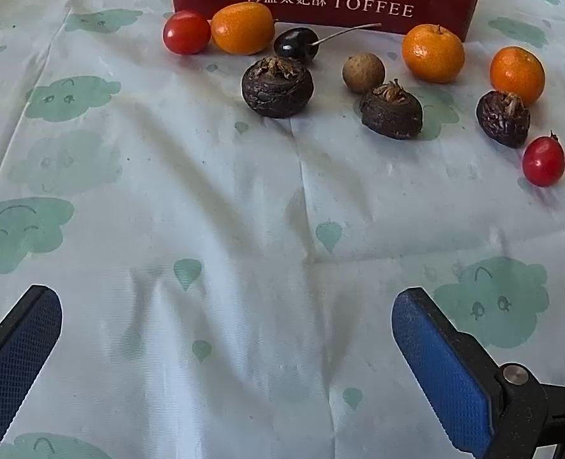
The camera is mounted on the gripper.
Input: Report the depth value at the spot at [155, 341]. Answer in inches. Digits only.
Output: 5.7
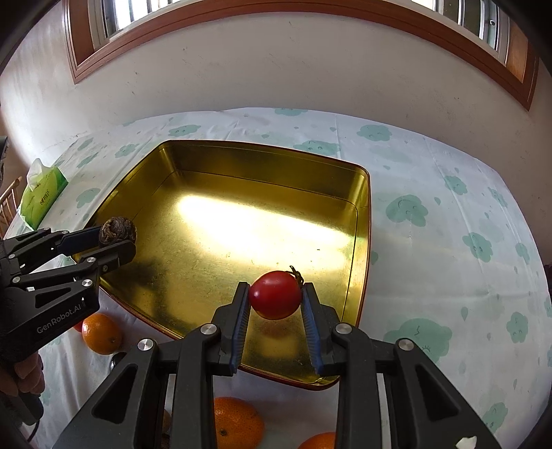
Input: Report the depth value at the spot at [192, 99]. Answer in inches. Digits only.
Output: 18.6
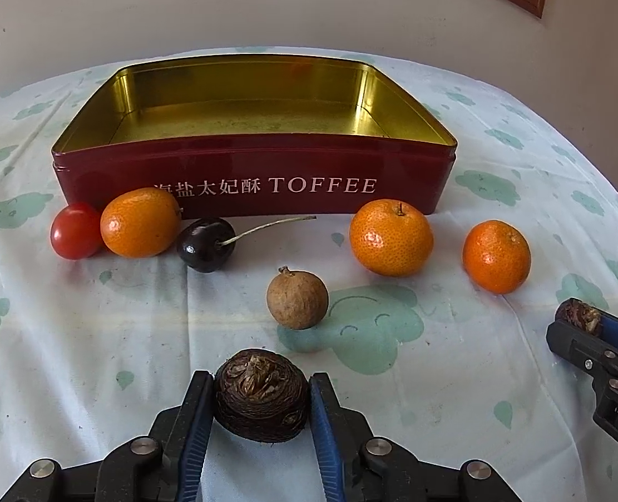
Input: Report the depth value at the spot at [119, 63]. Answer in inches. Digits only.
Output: 16.0
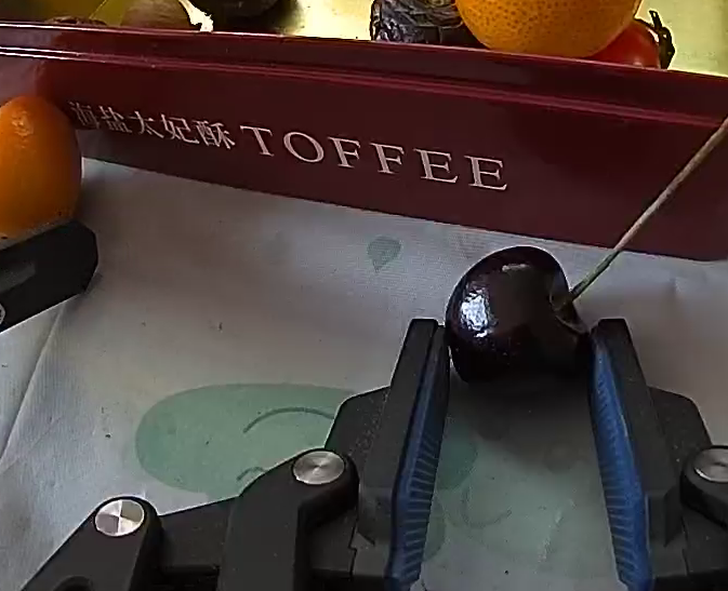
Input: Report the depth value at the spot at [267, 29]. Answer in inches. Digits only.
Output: 8.0
